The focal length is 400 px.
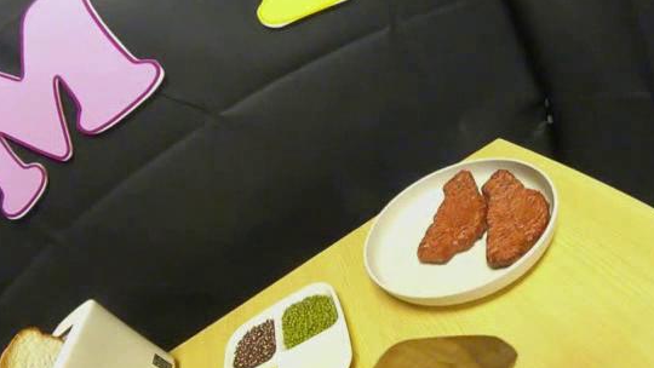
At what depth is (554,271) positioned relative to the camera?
258 millimetres

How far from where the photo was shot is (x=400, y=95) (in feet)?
2.00

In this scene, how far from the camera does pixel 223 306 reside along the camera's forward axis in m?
0.60

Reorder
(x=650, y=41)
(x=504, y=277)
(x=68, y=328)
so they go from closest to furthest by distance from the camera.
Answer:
(x=504, y=277) → (x=68, y=328) → (x=650, y=41)

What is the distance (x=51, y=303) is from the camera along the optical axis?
1.692 feet

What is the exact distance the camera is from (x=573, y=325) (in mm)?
209

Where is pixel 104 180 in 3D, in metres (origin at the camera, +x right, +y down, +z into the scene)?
(-0.328, -0.019, 0.509)

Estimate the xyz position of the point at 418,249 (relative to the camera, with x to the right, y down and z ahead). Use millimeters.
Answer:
(88, 72, 365)

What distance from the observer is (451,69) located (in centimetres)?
62.4

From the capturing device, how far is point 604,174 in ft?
2.18

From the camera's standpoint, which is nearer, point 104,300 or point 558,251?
point 558,251

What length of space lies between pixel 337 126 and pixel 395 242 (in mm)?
261

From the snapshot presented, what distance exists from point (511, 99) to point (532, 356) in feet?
1.98

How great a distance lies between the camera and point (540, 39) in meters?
0.61

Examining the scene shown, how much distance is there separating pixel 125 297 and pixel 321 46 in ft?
1.76

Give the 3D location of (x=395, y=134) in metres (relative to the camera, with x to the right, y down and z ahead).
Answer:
(0.109, -0.092, 0.623)

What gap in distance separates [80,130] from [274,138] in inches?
11.66

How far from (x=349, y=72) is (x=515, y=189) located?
0.34 meters

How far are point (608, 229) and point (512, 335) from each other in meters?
0.13

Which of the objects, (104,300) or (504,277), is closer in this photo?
(504,277)

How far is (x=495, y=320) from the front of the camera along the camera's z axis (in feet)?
0.83

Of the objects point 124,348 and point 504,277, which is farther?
point 124,348

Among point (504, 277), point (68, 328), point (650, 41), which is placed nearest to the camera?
point (504, 277)
